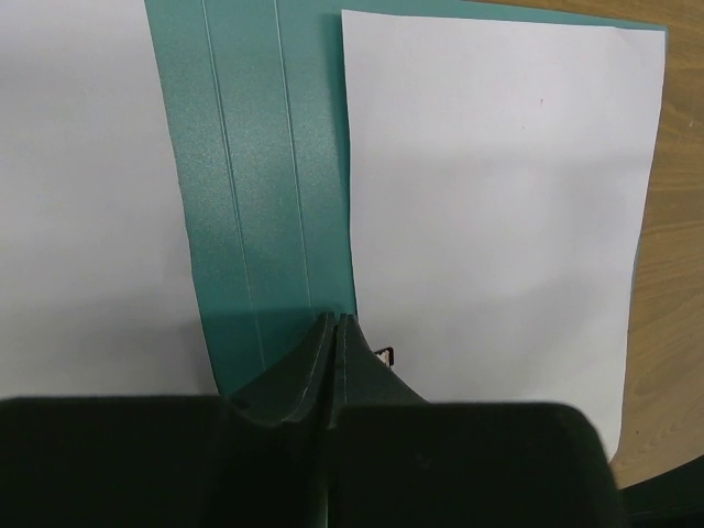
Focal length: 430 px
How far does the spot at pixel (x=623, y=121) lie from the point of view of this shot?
Estimated at 22.5cm.
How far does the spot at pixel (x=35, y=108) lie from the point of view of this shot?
Estimated at 9.4cm.
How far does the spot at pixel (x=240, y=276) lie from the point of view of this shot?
Estimated at 12.9cm.
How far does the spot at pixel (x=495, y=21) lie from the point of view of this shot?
Estimated at 15.9cm.
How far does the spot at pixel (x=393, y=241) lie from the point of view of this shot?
Estimated at 15.7cm.
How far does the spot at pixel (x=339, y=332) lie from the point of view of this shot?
Estimated at 12.4cm.
